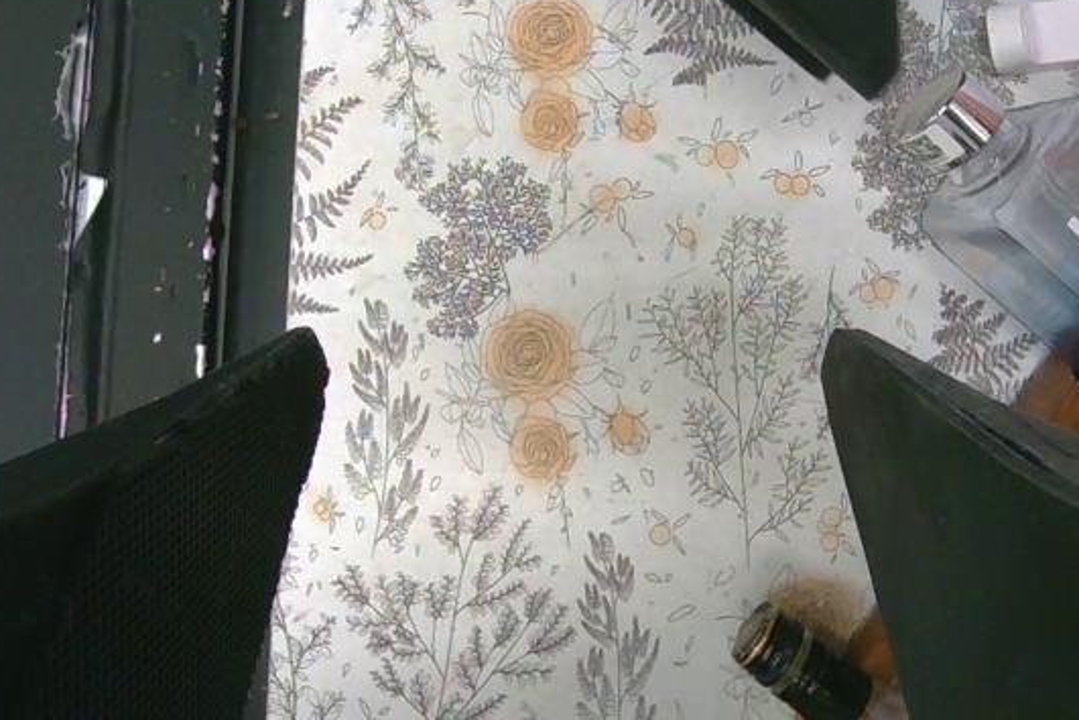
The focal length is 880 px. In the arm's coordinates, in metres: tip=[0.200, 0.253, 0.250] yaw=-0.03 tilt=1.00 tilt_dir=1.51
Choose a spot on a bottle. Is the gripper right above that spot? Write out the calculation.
Bottle: at (1077, 232)
Spot straight below the gripper: (556, 353)
Gap right in the image: about 0.180 m
Gap up in the image: about 0.041 m
Image right, in the arm's axes = (cos(yaw), sin(yaw)) = (cos(-0.03), sin(-0.03)) = (1.000, -0.030)
Image up, in the arm's axes = (-sin(yaw), cos(yaw)) = (0.030, 1.000)
Move = gap right * image right + gap up * image up = 0.180 * (1.000, -0.030) + 0.041 * (0.030, 1.000) = (0.181, 0.036) m
Target = tip + move = (0.200, 0.253) + (0.181, 0.036) = (0.381, 0.289) m
Length of the move = sqrt(0.181^2 + 0.036^2) = 0.185 m
Lined up (within 0.02 m)? 0.185 >= 0.02, so no
